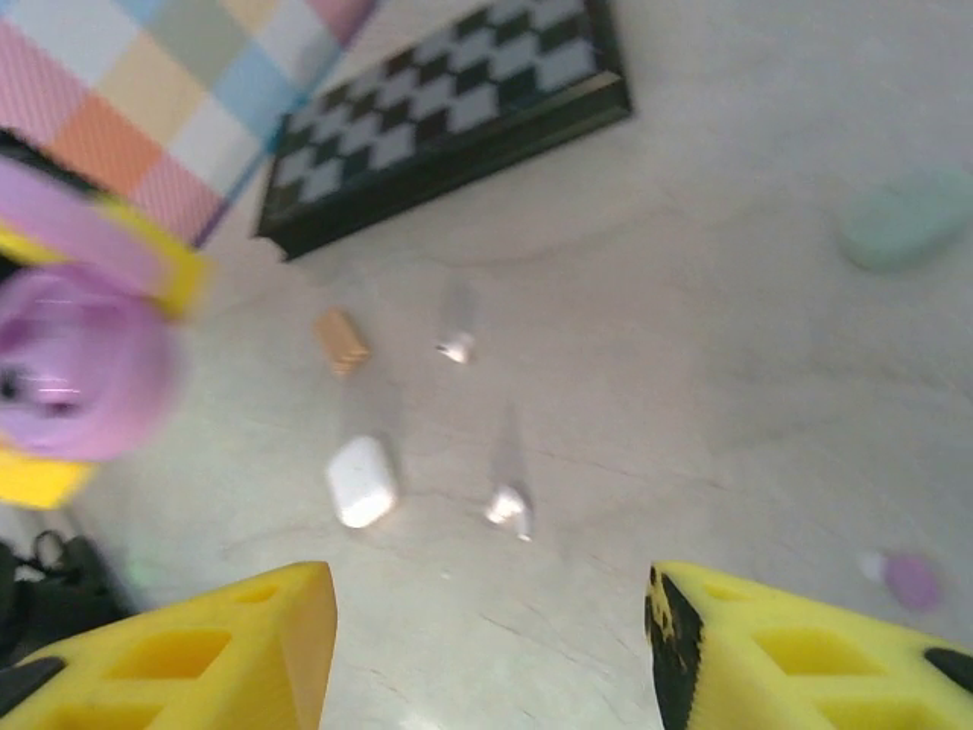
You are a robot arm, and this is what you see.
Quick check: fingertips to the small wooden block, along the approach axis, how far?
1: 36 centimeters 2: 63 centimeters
1
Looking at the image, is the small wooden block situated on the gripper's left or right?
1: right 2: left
2
